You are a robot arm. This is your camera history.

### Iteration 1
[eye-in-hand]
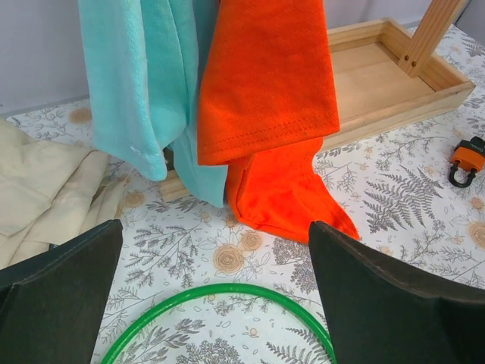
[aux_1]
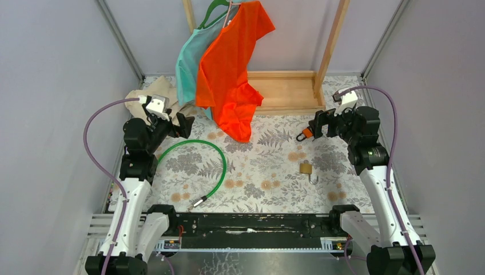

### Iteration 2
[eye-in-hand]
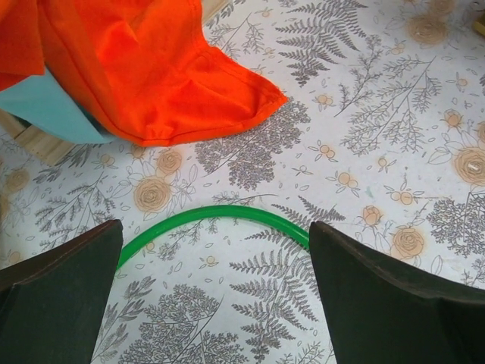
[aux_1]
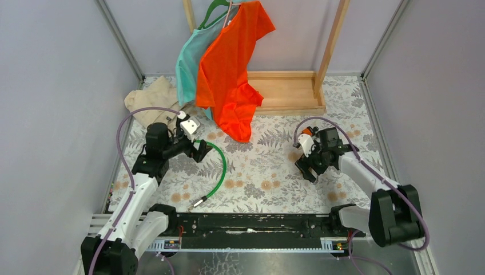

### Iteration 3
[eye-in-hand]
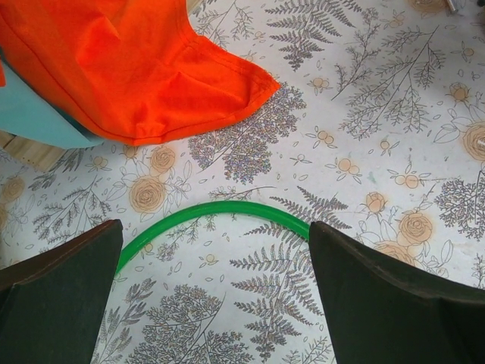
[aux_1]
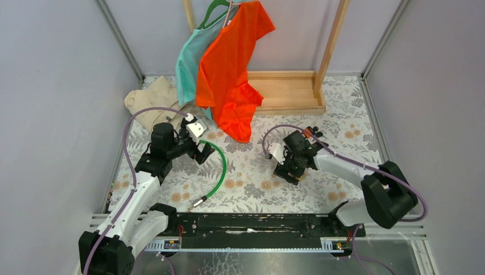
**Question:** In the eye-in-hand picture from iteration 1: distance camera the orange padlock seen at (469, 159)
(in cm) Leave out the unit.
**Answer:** 53.5

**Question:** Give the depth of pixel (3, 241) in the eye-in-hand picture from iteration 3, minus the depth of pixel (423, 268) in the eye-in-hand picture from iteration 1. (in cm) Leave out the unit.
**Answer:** -11.4

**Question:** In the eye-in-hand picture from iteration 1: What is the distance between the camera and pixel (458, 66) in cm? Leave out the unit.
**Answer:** 71.1

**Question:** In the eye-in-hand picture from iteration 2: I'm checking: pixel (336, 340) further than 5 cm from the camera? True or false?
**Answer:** true

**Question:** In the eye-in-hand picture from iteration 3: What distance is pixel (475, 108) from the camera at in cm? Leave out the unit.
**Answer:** 32.3

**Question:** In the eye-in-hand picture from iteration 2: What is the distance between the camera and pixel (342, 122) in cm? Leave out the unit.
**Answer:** 35.6

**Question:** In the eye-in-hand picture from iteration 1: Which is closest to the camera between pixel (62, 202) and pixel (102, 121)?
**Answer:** pixel (102, 121)

